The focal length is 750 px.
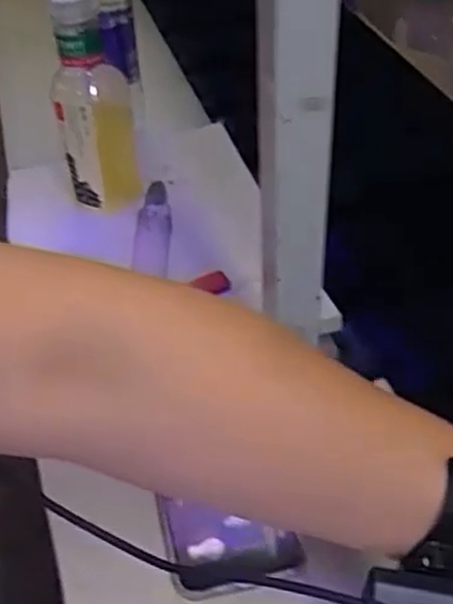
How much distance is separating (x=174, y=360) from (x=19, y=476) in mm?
1063

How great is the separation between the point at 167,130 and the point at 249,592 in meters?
0.543

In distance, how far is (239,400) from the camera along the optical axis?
0.332 meters

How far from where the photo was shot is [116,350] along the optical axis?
0.320 m

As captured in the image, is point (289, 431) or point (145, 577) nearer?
point (289, 431)

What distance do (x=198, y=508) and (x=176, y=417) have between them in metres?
0.159

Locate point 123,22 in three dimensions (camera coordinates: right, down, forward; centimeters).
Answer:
(-11.2, -30.3, 80.3)

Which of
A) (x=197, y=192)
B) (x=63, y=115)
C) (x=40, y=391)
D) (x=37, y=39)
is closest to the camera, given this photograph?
(x=40, y=391)

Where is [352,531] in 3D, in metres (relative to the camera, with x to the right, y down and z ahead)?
(0.059, 0.109, 0.360)

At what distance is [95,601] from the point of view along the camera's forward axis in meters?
0.430

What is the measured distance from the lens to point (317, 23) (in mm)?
593

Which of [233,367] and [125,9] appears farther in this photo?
[125,9]

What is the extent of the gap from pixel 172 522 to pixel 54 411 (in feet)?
0.571

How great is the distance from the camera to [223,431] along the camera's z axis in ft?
1.080

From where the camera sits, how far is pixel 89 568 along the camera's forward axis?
17.42 inches

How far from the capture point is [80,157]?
0.675m

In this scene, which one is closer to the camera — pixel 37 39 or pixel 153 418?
pixel 153 418

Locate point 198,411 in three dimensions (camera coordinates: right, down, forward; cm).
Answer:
(-1.3, 4.8, 32.7)

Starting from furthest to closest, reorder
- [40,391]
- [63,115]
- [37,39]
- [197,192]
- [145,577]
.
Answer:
[37,39] > [197,192] > [63,115] > [145,577] > [40,391]

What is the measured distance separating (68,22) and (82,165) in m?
0.127

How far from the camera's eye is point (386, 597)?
1.128 ft

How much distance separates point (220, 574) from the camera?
0.438m

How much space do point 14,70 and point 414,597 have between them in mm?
1121
